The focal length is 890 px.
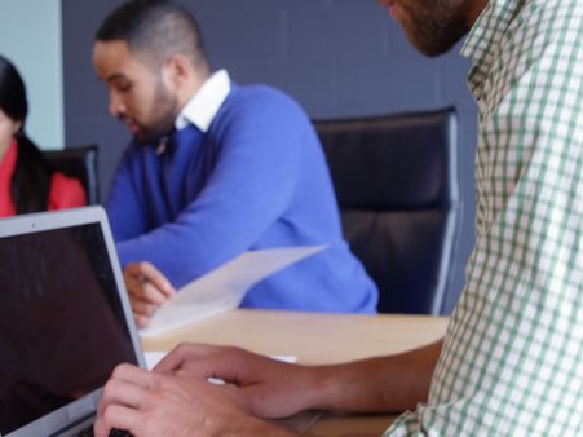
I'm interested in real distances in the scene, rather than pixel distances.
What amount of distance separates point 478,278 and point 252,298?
1171 millimetres

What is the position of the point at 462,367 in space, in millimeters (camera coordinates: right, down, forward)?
(107, 94, 556)

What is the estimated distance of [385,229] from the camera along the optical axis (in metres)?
1.78

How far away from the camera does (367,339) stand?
4.01ft

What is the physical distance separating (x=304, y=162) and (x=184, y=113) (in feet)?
0.94

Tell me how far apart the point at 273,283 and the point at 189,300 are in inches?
17.1

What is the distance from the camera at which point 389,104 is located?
2.93 metres

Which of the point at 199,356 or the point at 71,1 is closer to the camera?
the point at 199,356

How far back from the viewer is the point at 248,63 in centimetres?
312

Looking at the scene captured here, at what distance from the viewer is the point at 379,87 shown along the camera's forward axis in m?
2.94

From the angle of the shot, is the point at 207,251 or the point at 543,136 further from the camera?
the point at 207,251

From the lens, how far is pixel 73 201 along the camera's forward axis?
219 centimetres

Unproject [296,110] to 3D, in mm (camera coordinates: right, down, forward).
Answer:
(11, -224, 1842)

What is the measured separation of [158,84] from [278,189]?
1.32 feet

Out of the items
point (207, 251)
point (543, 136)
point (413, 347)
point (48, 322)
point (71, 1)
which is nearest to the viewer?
point (543, 136)

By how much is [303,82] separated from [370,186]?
129 cm

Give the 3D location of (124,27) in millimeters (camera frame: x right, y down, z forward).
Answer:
(-352, -402, 1880)

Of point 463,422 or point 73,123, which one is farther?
point 73,123

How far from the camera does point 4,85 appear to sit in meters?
2.20

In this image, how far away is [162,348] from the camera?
118cm

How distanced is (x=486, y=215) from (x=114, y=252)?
1.57 ft

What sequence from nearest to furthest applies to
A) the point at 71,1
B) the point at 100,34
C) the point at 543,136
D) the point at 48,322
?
the point at 543,136
the point at 48,322
the point at 100,34
the point at 71,1

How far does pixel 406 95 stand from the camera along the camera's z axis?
2.90 m
